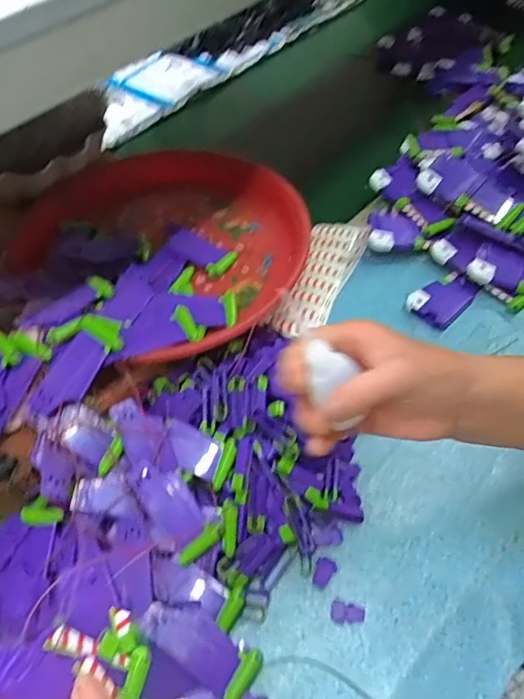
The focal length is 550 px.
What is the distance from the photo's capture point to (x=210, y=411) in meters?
0.490

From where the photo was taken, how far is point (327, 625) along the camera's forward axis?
438 mm

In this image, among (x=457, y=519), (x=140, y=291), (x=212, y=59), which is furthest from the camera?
(x=212, y=59)

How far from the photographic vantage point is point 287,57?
3.550 ft

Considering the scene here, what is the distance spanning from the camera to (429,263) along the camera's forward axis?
66.0 centimetres

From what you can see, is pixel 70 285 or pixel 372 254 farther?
pixel 372 254

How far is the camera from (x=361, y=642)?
430 millimetres

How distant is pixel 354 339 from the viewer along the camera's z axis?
35.2 cm

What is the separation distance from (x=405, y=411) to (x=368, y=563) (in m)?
0.187

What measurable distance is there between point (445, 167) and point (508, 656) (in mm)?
522

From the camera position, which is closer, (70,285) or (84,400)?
(84,400)

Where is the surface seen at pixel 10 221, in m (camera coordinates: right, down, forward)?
(-0.323, -0.165, 0.713)

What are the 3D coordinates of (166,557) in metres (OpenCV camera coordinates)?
(-0.077, 0.167, 0.445)

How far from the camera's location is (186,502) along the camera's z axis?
46.0cm

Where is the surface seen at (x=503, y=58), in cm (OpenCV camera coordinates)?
(40.4, -48.5, 92.4)

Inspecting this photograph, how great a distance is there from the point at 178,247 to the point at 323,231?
0.661 feet

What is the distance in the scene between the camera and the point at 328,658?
1.391 ft

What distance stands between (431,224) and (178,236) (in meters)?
0.307

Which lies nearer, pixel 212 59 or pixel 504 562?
pixel 504 562

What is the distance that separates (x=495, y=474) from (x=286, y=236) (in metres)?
0.315

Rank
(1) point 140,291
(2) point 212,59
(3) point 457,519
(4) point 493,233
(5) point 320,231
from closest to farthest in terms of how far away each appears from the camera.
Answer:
(3) point 457,519 < (1) point 140,291 < (4) point 493,233 < (5) point 320,231 < (2) point 212,59

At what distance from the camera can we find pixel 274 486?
18.56 inches

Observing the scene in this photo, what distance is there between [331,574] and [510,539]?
0.155 metres
